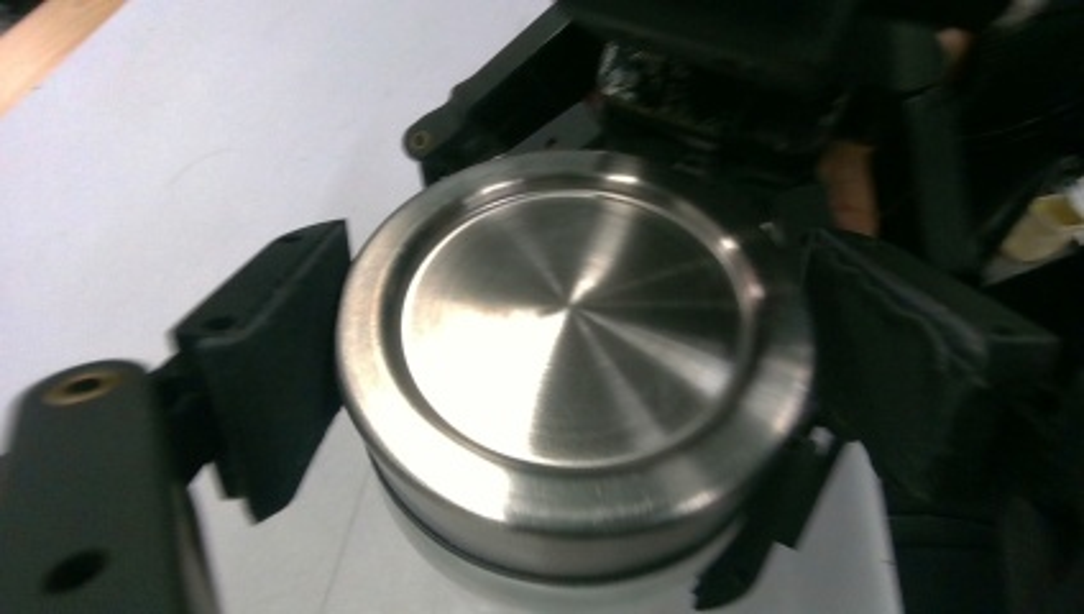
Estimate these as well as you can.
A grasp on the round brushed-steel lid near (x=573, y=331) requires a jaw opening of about 6.6 centimetres.
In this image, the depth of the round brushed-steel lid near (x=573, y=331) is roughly 8.2 centimetres.
